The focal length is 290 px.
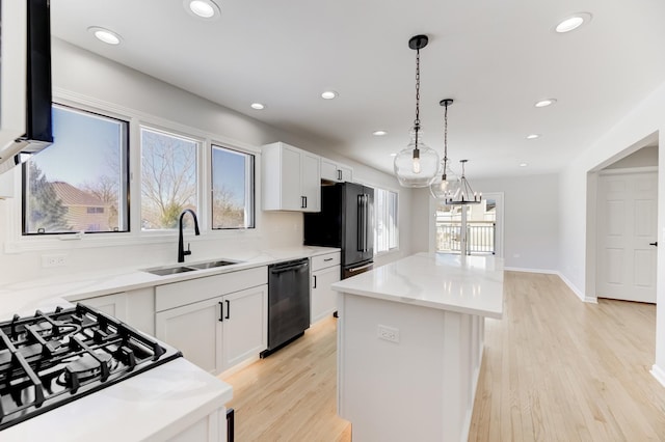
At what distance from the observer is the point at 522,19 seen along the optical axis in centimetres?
171

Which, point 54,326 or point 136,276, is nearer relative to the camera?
point 54,326

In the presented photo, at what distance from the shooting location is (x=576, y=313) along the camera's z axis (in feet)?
13.3

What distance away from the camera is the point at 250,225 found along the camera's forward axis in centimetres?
339

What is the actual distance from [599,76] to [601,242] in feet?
11.8

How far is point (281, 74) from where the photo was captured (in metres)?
2.38

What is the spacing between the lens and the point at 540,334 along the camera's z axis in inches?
130

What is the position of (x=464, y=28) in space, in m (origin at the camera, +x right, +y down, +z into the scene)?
(0.82, -1.19, 1.79)

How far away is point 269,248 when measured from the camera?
3.58 metres

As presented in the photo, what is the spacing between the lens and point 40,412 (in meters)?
0.55

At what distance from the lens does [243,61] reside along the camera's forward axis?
220 cm

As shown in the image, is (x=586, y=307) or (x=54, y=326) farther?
(x=586, y=307)

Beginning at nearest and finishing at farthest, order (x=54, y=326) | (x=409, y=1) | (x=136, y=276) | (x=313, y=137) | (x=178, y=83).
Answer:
(x=54, y=326) → (x=409, y=1) → (x=136, y=276) → (x=178, y=83) → (x=313, y=137)

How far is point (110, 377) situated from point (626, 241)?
6.39 meters

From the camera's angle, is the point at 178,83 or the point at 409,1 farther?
the point at 178,83

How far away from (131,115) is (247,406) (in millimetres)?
2378

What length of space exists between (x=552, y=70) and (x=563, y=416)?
2527 mm

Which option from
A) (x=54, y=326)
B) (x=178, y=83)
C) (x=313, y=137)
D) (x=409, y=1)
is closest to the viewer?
(x=54, y=326)

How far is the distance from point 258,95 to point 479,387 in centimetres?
318

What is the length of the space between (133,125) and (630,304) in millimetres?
6829

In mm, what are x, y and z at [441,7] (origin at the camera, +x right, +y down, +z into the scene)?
(610, -1199, 1630)

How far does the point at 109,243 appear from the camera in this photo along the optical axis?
2.17 meters

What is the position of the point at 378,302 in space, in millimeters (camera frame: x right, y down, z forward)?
(266, 470, 1673)
